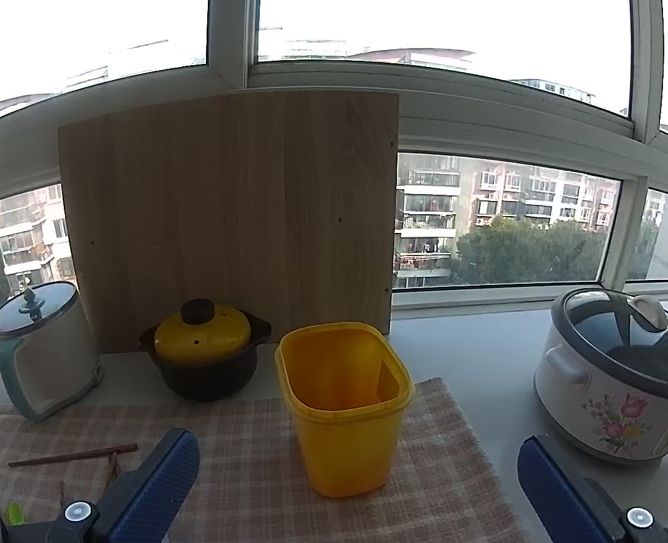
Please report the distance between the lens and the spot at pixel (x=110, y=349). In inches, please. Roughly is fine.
It's 24 in away.

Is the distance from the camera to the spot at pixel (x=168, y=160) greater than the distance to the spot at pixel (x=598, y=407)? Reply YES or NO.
YES

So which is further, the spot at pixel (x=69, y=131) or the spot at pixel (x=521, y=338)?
The spot at pixel (x=521, y=338) is further.

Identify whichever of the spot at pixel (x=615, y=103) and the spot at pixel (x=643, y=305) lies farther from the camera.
It would be the spot at pixel (x=615, y=103).

